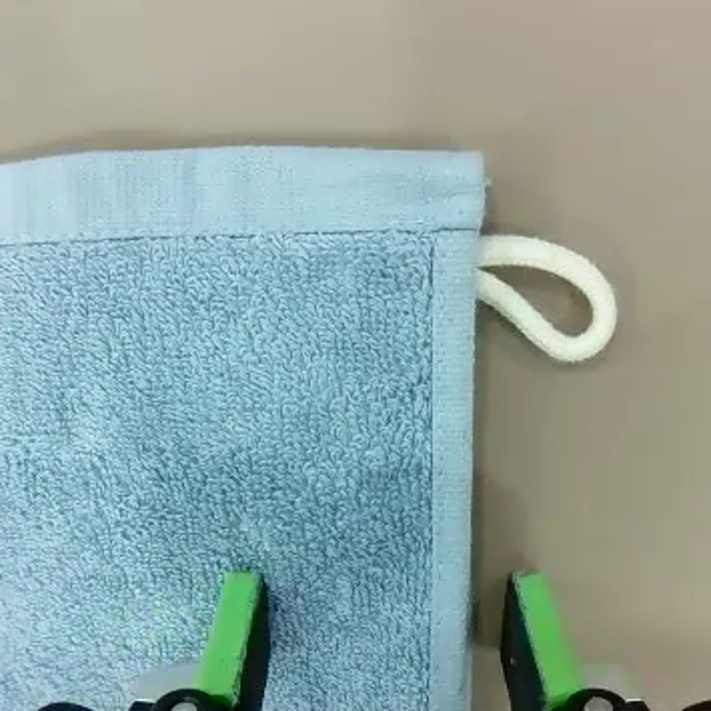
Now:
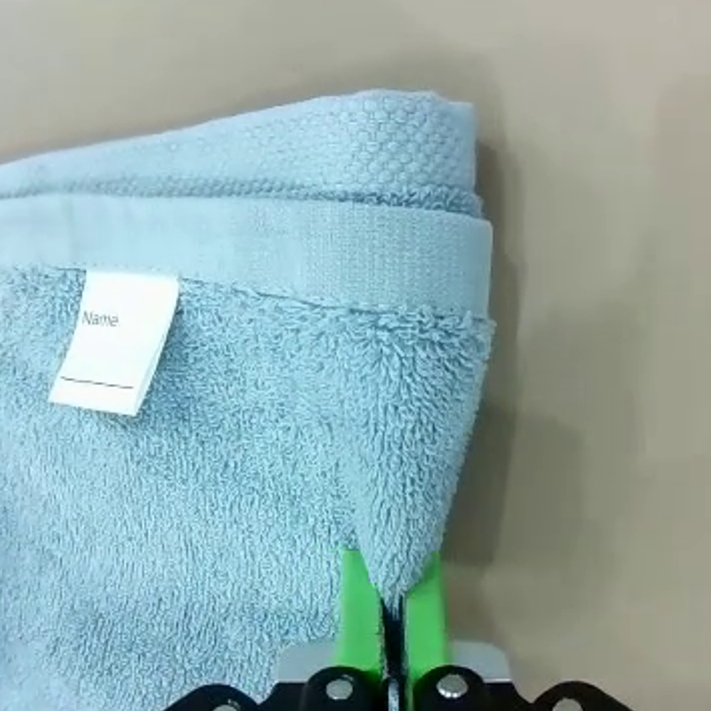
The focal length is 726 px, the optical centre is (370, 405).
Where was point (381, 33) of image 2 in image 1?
[82, 45]
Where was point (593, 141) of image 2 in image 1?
[308, 127]
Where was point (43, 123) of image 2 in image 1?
out of view
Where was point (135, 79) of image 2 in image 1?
out of view
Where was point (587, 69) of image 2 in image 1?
[296, 51]
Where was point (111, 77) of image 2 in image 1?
out of view
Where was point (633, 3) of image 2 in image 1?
out of view
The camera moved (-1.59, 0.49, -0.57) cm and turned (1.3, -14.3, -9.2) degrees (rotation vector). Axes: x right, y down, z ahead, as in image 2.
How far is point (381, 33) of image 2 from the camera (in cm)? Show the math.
Match in image 1: (82, 45)
Lens distortion: too large to triangulate
Depth by eye ≈ 14.6 cm
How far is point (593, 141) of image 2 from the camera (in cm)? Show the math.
Match in image 1: (308, 127)
Lens distortion: too large to triangulate
Depth by eye ≈ 13.5 cm
